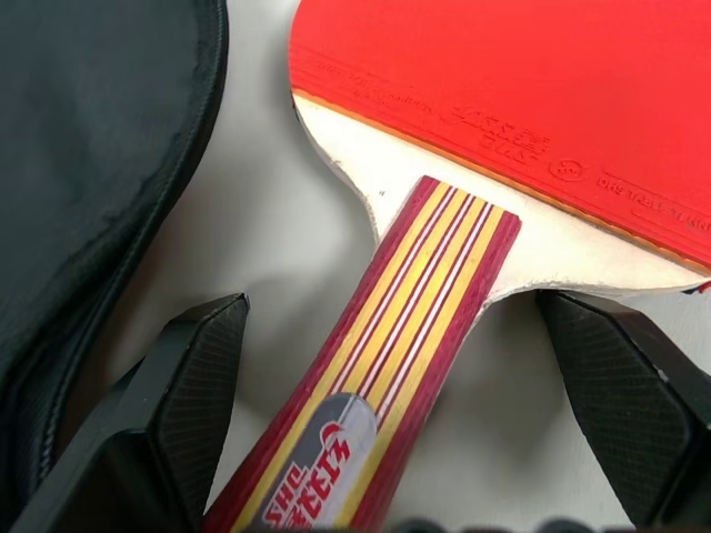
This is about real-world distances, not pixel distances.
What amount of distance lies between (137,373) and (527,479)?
0.079 metres

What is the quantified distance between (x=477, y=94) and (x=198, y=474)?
4.16 inches

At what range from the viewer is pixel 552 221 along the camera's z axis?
9.9 centimetres

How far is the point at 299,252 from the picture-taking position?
0.114 meters

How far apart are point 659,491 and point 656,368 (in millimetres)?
18

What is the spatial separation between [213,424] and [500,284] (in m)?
0.064

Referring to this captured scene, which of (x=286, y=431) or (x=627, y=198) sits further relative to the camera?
(x=627, y=198)

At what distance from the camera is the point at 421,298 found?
8.5cm

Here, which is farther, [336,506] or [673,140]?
[673,140]

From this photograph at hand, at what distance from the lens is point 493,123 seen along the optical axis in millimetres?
109

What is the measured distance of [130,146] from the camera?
11.0cm

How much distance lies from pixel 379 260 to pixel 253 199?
45 mm

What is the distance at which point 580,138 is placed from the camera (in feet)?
0.345

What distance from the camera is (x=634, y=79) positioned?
11.2cm

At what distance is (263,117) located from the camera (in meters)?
0.127

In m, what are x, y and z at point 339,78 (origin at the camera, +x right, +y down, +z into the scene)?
(-0.003, -0.049, 0.114)

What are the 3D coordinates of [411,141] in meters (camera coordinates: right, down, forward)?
(0.015, -0.031, 0.109)

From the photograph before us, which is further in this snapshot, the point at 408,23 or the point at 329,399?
the point at 408,23

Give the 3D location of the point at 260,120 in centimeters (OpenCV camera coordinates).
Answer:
(-2.6, -4.2, 12.7)

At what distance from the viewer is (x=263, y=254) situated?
4.42 inches
